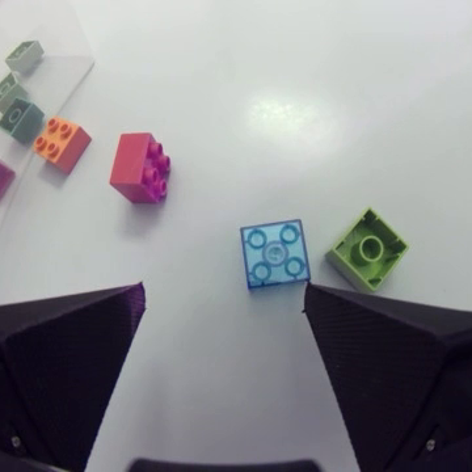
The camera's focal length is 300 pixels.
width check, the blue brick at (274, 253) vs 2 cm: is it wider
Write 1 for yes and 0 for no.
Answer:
1
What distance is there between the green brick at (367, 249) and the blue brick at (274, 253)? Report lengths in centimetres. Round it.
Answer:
About 5 cm.
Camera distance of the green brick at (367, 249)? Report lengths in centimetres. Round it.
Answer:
About 14 cm.
